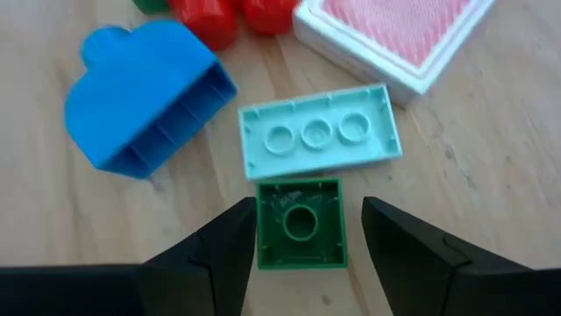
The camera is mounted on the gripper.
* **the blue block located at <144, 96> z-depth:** 10.9 centimeters
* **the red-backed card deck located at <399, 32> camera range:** 11.7 centimeters
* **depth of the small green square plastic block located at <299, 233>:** 10.4 centimeters
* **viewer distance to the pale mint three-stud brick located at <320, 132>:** 11.9 centimeters
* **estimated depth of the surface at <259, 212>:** 10.3 centimeters
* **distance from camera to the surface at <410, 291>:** 7.3 centimeters
